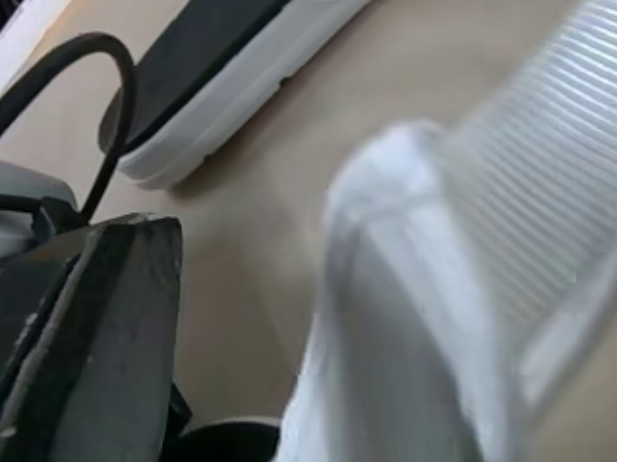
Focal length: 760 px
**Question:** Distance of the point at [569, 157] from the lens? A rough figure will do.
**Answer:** 85 mm.

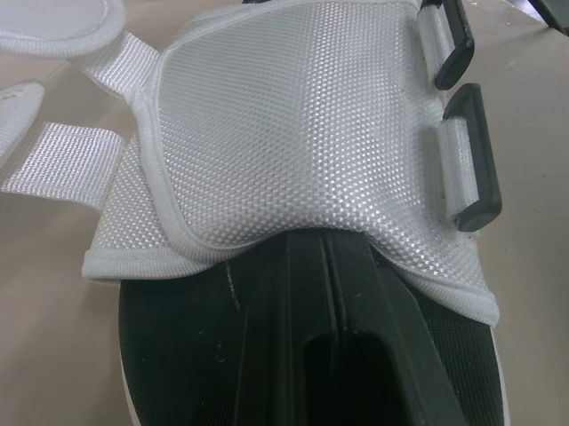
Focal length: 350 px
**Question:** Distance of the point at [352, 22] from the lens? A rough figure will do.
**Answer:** 108 mm.

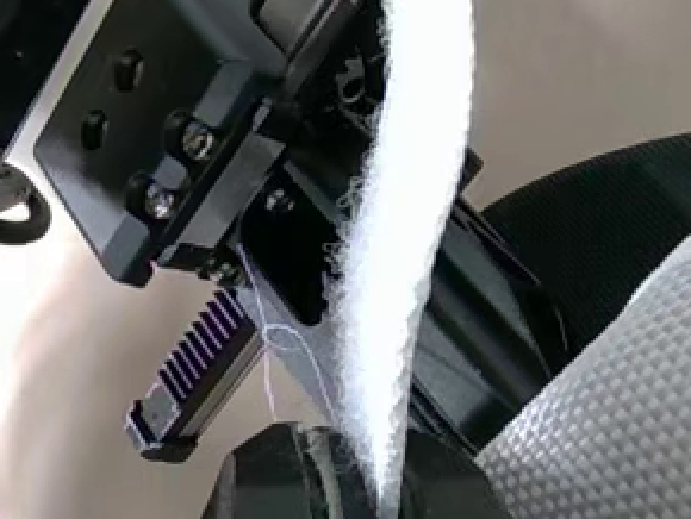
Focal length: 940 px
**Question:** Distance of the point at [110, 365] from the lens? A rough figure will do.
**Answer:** 283 mm.

